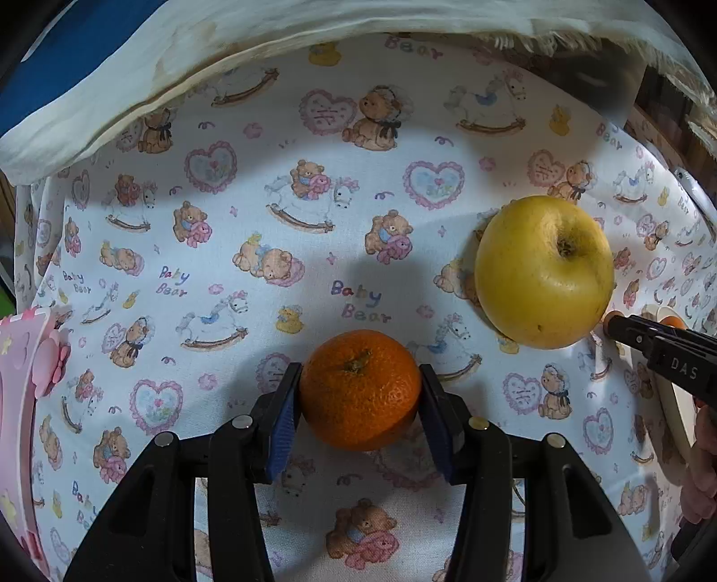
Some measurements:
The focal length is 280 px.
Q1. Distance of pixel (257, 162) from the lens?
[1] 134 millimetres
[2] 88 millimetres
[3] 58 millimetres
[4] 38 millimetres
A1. 1

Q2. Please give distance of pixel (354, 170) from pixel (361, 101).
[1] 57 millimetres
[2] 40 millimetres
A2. 2

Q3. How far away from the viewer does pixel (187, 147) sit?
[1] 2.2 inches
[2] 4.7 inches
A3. 2

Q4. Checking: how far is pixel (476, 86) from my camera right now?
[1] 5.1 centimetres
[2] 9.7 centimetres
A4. 2

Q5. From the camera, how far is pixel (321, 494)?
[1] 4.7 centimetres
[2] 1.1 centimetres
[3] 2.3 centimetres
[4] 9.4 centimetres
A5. 4

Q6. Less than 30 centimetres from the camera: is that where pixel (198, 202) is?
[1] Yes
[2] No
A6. 1

